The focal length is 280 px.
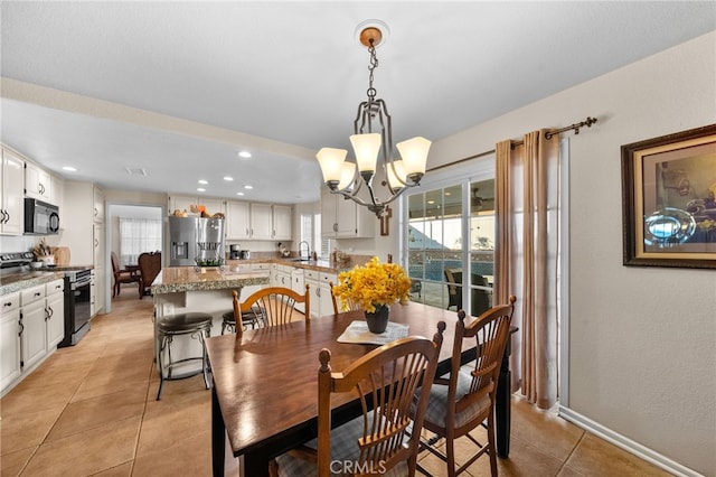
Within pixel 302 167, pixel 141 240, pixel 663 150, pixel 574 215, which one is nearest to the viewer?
pixel 663 150

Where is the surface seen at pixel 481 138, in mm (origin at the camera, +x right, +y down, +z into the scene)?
(1143, -926, 2600)

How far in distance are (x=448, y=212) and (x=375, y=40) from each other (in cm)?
189

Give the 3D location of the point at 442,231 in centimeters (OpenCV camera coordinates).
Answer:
(91, -8, 304)

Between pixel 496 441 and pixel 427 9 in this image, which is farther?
pixel 496 441

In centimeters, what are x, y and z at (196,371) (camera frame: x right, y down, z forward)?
(-154, 127, 269)

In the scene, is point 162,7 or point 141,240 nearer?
point 162,7

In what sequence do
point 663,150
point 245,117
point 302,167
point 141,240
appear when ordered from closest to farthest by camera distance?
point 663,150 < point 245,117 < point 302,167 < point 141,240

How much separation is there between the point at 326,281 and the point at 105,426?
268 cm

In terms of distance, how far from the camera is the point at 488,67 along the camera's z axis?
1767 mm

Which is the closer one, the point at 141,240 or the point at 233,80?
the point at 233,80

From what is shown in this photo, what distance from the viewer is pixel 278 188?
5102 mm

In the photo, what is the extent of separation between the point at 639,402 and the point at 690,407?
22 cm

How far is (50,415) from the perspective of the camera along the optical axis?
6.65ft

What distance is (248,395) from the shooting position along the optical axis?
955 millimetres

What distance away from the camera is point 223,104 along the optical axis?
2.25 meters

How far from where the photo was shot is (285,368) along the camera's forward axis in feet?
3.79

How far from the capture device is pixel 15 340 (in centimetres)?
242

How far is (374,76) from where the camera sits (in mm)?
1860

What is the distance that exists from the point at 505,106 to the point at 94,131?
11.7 ft

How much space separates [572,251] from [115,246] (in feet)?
35.2

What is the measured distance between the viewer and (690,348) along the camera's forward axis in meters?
1.54

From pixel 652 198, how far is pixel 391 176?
1.54 metres
